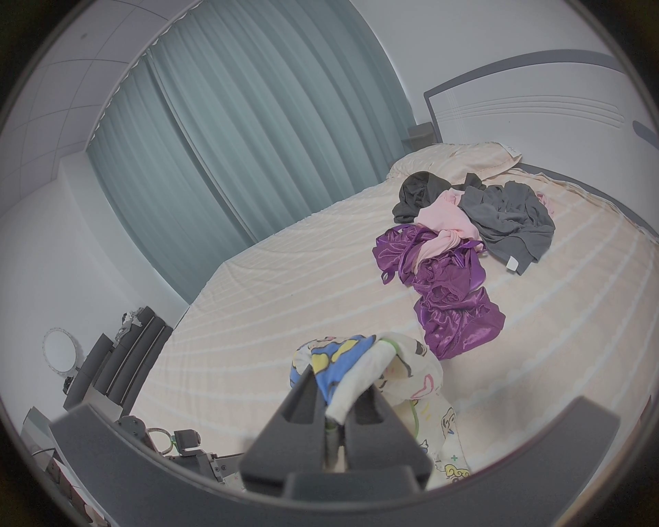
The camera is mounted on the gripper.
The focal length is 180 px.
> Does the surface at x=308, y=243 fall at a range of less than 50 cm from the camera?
no
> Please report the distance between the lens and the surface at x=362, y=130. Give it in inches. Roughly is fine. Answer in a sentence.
The camera is separated from the surface at x=362, y=130 by 47 in.
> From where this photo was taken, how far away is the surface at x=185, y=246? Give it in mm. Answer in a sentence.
The camera is separated from the surface at x=185, y=246 by 1628 mm.
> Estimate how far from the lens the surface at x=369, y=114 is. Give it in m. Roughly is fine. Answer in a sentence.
In camera coordinates, the surface at x=369, y=114 has a depth of 1.14 m.
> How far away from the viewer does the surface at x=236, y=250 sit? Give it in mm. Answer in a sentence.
The depth of the surface at x=236, y=250 is 1678 mm.
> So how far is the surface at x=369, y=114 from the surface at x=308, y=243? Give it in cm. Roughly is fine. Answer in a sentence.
distance from the surface at x=369, y=114 to the surface at x=308, y=243 is roughly 121 cm
